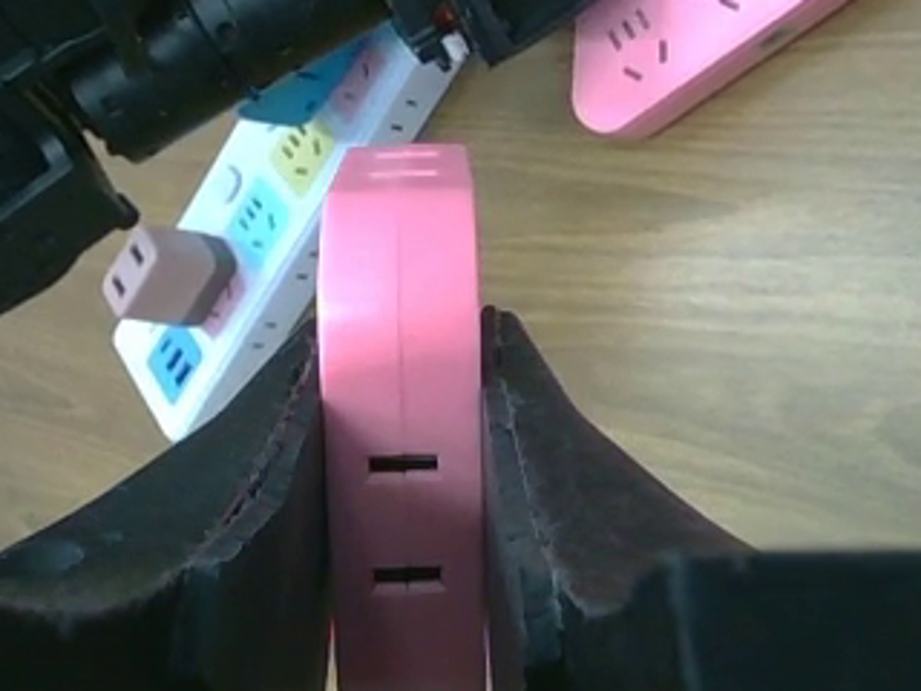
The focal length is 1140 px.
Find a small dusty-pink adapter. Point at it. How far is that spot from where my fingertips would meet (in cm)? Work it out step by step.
Where the fingertips would meet: at (414, 337), depth ≈ 14.9 cm
Small dusty-pink adapter: at (168, 274), depth ≈ 50.3 cm
Forward = object depth - fingertip depth = 50.3 - 14.9 = 35.4 cm
Right of the fingertips ≈ -12.1 cm
Down from the fingertips ≈ 1.8 cm
Total distance = √(forward² + right² + down²) = √(35.4² + (-12.1)² + 1.8²) = 37.5 cm
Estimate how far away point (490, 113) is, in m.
0.479
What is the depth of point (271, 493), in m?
0.089
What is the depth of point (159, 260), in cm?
49.7
